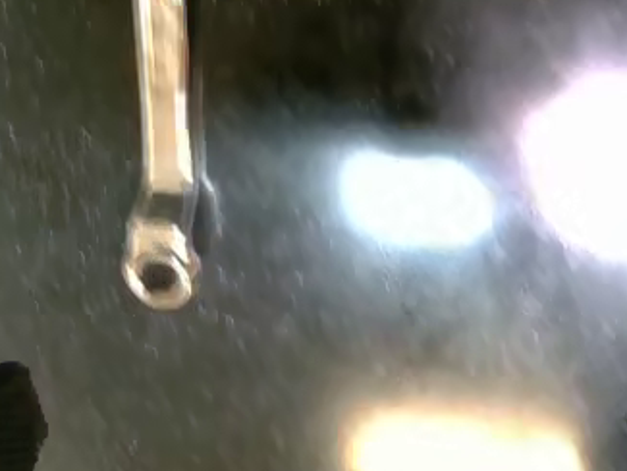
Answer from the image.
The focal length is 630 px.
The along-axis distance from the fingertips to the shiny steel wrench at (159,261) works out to 6.7 cm.
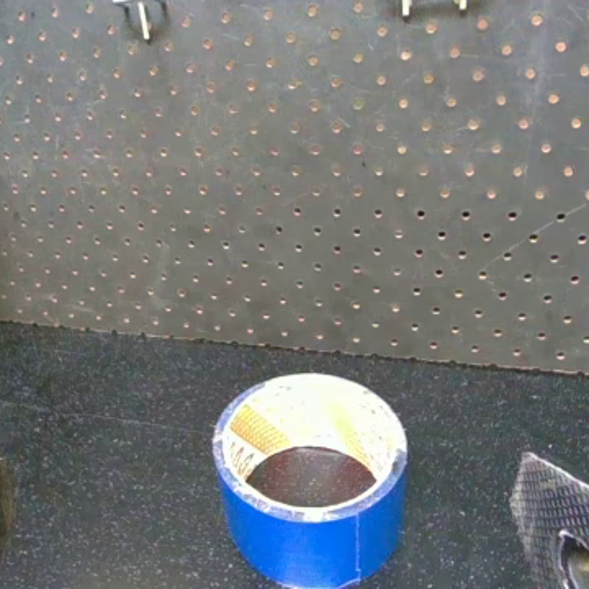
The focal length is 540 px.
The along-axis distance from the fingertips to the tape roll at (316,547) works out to 7.5 cm.
